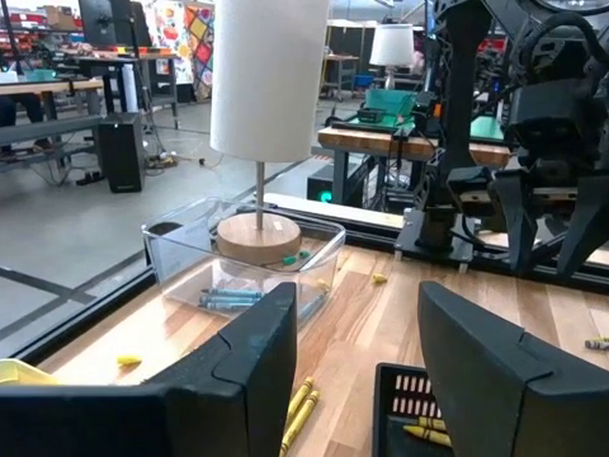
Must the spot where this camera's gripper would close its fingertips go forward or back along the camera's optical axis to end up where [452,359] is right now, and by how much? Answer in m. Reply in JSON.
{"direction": "back", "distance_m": 0.026}

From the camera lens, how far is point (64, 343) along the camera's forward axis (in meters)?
0.480

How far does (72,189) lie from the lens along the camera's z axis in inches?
142.38

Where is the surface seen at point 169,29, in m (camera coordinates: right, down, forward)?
(-1.754, -2.585, 5.432)

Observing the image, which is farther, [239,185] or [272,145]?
[239,185]

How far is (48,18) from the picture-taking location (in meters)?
4.097

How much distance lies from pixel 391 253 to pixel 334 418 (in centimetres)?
38.2

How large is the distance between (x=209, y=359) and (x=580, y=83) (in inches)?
13.27

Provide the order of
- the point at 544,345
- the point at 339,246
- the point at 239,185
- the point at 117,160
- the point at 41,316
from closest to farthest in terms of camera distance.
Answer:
the point at 544,345, the point at 339,246, the point at 41,316, the point at 117,160, the point at 239,185

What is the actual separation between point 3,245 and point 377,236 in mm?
2745

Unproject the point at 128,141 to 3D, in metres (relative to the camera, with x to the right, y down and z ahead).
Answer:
(-1.474, -0.730, 3.525)

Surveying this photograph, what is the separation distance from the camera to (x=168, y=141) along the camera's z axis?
509.7cm

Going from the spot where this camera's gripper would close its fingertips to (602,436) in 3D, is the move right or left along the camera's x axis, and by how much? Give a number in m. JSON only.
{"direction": "right", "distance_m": 0.019}

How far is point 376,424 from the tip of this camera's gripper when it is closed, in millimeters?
267

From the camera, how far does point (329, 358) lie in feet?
1.550

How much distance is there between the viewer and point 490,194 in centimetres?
35.1

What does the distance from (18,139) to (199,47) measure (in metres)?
3.267

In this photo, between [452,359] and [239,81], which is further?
[239,81]

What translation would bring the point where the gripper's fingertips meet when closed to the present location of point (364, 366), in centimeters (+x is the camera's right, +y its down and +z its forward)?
(5.3, 13.6, 35.4)

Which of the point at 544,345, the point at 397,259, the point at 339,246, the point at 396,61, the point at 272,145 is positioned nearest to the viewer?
the point at 544,345

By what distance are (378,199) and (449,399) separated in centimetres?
262.3

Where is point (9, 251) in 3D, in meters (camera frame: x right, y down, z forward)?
(-1.785, 0.143, 2.555)

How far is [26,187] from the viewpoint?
3641 millimetres

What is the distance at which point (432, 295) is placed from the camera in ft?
0.314

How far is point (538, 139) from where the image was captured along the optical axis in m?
0.313

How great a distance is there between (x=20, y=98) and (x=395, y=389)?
13.130 ft

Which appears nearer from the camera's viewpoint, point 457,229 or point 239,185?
point 457,229
